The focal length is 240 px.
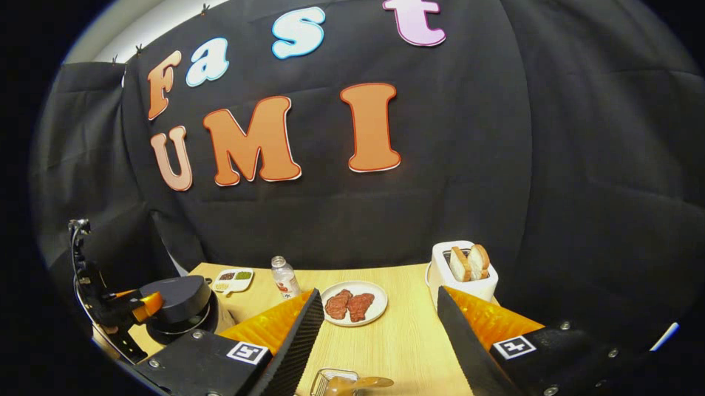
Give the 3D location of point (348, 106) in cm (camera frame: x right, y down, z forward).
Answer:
(-1.7, -31.8, 67.9)

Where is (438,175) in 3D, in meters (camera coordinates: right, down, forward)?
(0.275, -0.081, 0.718)

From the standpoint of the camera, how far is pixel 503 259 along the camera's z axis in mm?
779

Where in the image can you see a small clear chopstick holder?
(332, 392)

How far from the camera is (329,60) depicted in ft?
2.055

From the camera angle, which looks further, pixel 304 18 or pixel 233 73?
pixel 233 73

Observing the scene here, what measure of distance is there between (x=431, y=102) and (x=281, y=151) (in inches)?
20.24

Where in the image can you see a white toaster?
[448, 281]

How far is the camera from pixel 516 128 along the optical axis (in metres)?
0.625

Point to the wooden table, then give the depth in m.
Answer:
(403,359), 0.391 m

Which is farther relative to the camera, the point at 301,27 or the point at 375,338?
the point at 301,27

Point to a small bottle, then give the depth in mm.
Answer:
[283,278], 591 mm

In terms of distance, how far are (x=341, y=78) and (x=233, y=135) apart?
42.7 centimetres

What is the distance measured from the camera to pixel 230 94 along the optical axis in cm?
68.2

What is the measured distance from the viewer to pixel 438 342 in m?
0.417

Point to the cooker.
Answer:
[181, 300]

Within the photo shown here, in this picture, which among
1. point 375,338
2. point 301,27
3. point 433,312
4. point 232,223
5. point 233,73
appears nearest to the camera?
point 375,338

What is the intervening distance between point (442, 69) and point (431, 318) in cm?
82.3

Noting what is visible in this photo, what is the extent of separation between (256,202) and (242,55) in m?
0.622

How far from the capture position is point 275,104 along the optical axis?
68.4cm

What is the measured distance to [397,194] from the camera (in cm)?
75.7

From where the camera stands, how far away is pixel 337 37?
0.595m

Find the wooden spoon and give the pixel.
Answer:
(367, 383)
